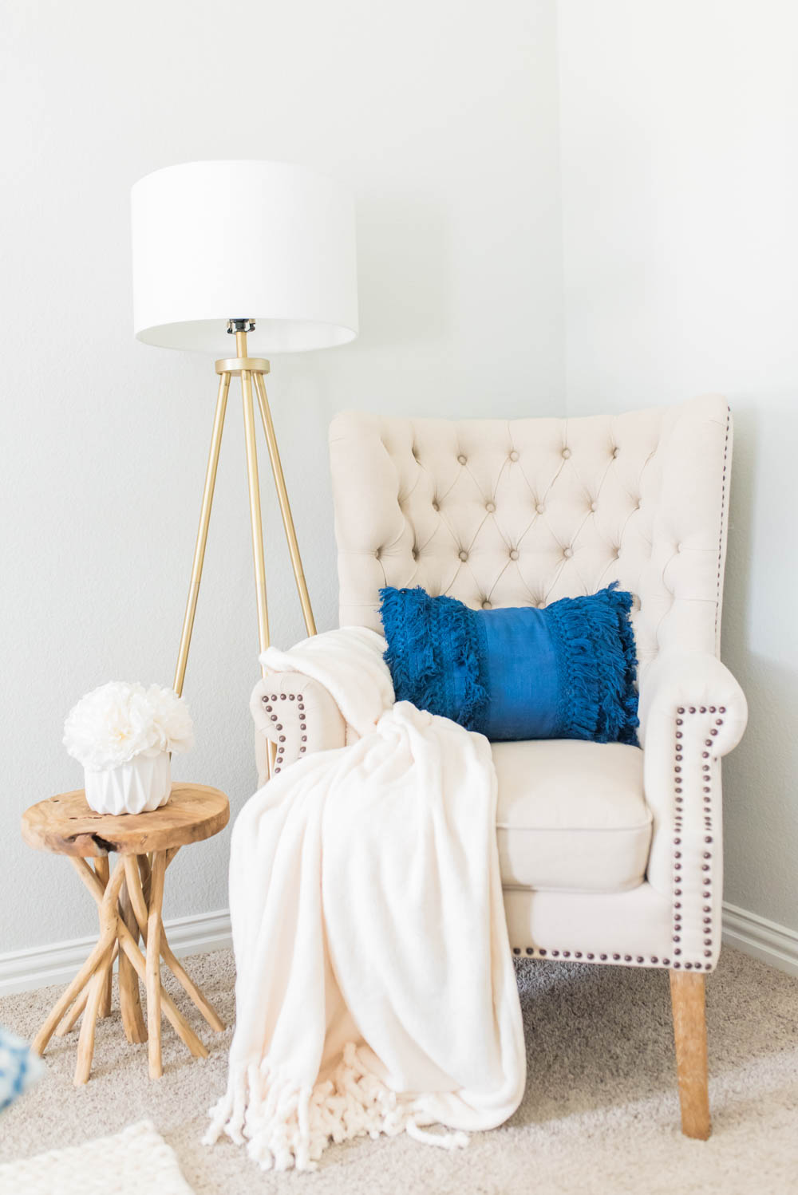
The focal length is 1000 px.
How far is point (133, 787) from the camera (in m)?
1.670
